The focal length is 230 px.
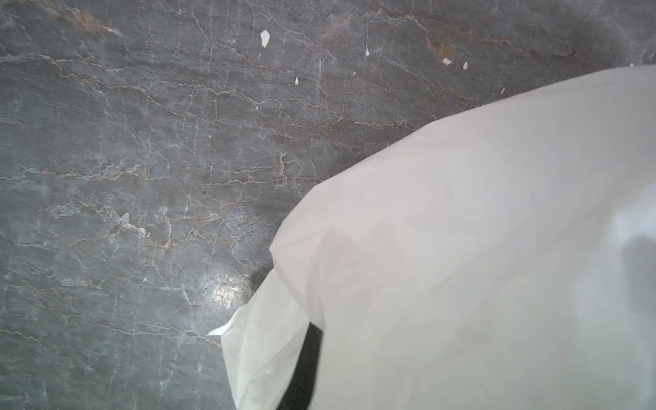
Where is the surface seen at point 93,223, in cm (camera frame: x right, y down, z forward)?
(-15.7, 1.7, 15.4)

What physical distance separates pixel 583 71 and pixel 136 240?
34.8cm

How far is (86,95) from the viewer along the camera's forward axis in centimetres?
15.1

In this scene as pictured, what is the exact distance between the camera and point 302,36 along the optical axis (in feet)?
0.524

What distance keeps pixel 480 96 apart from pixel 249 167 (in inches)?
6.92

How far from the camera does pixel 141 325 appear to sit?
15.8 cm

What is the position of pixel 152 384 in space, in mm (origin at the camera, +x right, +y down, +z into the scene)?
(-122, 122, 159)

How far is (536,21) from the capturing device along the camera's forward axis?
0.564 feet

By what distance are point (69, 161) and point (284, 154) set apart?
0.141 metres

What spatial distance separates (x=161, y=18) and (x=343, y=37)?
0.123 m

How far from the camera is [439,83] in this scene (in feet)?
0.550

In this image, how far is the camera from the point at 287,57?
0.523 feet

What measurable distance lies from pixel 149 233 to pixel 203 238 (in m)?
0.036

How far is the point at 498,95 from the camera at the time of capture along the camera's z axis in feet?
0.562

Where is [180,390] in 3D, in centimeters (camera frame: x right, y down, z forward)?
(-10.3, 12.7, 16.1)

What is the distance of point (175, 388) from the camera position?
16.0 centimetres

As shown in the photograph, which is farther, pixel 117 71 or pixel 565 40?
pixel 565 40

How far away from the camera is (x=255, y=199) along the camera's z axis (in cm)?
16.1

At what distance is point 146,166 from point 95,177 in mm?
33
